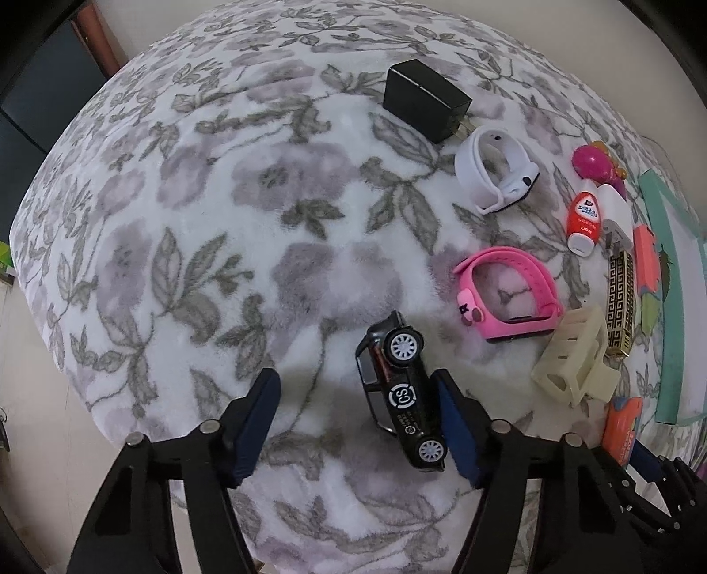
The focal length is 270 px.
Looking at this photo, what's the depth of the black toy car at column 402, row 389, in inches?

4 in

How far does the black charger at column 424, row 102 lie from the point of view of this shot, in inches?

5 in

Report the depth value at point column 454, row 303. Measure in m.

0.13 m

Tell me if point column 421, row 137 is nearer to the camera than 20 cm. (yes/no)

yes

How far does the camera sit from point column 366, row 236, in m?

0.14 m

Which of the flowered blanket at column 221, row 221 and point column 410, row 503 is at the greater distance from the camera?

the flowered blanket at column 221, row 221

